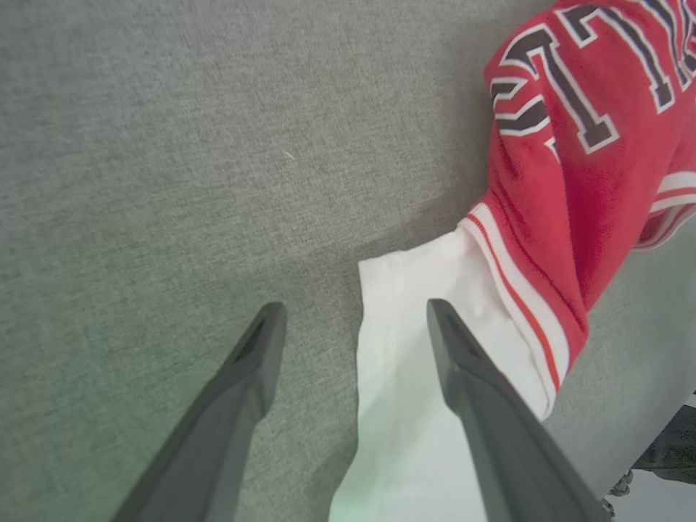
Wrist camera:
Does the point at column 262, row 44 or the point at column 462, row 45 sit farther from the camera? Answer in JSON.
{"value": "point at column 462, row 45"}
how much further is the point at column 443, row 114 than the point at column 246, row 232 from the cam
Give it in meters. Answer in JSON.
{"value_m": 0.043}
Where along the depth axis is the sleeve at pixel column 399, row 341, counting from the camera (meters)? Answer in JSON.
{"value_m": 0.156}
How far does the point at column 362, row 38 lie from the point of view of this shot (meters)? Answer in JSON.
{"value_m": 0.170}
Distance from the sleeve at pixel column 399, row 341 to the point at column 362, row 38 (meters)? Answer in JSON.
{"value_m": 0.146}
